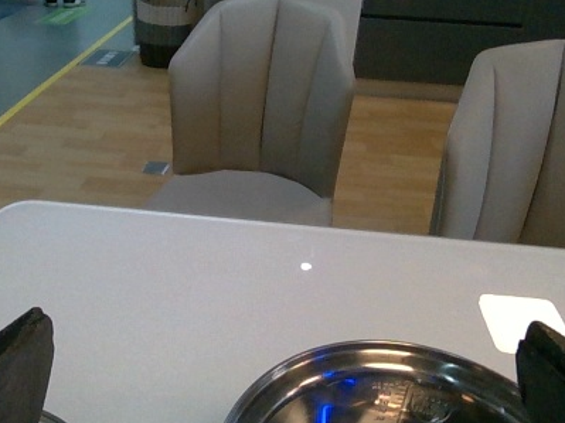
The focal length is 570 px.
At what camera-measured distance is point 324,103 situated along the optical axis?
1.387 m

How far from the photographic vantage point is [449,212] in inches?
46.64

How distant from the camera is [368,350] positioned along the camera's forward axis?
0.394 meters

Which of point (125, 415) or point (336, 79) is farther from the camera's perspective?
point (336, 79)

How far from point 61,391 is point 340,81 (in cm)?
100.1

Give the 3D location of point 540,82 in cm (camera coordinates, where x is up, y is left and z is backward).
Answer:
(25.3, -50.4, -115.6)

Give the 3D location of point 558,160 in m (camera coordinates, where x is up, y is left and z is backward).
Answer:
(0.104, -0.560, -1.201)

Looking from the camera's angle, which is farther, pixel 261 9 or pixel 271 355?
pixel 261 9

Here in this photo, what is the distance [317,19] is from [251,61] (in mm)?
197

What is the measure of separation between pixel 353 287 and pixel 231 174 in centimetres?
93.7

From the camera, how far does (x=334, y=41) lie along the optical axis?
1327 millimetres

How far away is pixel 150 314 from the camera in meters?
0.630

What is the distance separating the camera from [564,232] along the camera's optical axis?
125.4cm

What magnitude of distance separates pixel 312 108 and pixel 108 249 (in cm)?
81.6

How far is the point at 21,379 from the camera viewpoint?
8.4 cm

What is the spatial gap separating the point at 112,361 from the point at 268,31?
102.7 centimetres

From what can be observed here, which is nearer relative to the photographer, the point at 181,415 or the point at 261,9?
the point at 181,415

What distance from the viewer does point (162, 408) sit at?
20.34 inches

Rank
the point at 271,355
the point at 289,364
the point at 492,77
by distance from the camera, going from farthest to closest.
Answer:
the point at 492,77 > the point at 271,355 > the point at 289,364

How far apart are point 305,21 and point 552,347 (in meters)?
1.334

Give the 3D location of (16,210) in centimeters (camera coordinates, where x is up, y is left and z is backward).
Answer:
(0.2, 39.2, -79.9)

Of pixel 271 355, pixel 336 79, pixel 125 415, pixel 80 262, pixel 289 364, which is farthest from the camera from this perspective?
pixel 336 79

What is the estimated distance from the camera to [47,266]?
2.261 ft
